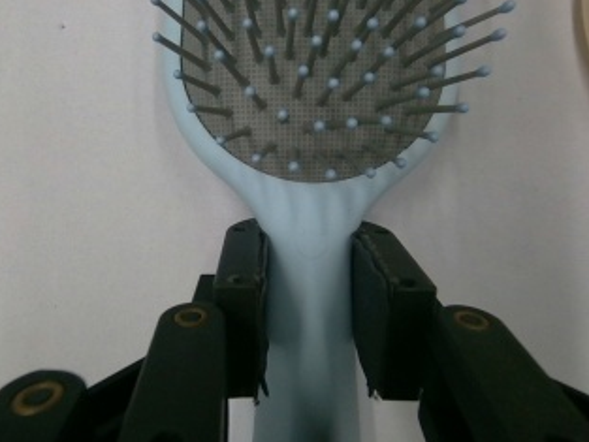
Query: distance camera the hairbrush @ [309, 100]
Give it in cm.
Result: 7.1 centimeters
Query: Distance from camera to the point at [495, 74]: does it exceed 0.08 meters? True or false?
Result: True
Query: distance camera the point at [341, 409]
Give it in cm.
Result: 7.6 centimeters
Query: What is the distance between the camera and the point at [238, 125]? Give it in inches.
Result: 2.9 inches
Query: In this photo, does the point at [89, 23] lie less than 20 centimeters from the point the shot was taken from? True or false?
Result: True
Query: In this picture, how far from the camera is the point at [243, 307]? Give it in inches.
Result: 2.5 inches
